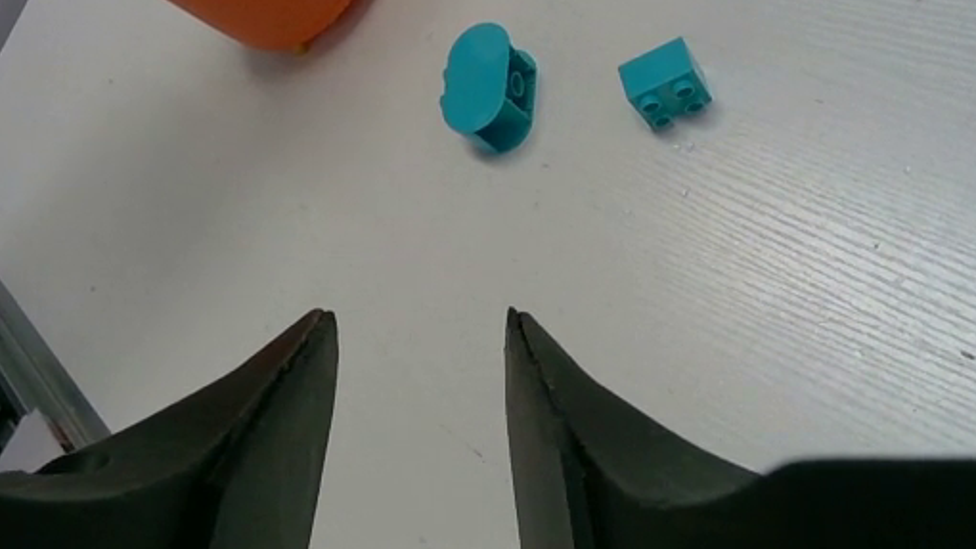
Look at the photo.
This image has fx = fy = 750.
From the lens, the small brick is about 13.2 inches away.
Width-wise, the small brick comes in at 1.2 inches.
